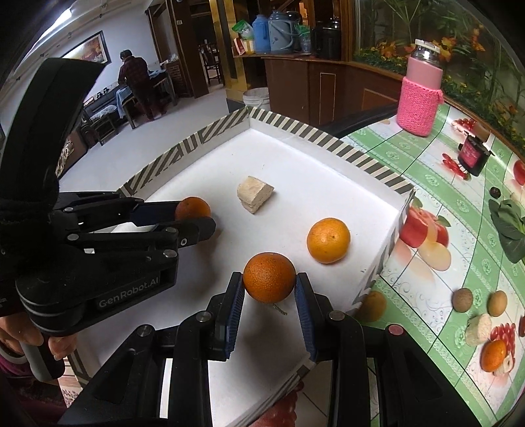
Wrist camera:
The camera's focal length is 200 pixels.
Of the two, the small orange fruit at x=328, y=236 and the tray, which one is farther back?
tray
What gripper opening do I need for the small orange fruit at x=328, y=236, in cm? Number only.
3.2
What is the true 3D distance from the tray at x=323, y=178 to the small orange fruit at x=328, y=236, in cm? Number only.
8.8
